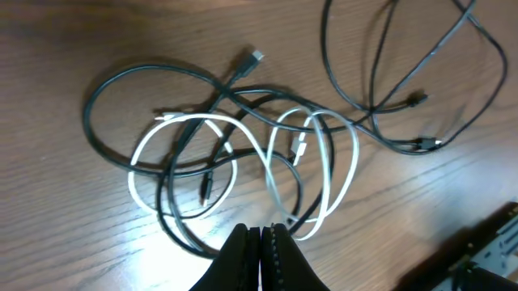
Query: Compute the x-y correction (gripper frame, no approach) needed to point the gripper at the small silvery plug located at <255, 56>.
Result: Left by 0.004 meters; up by 0.041 meters.
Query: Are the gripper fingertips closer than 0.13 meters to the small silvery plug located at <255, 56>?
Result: No.
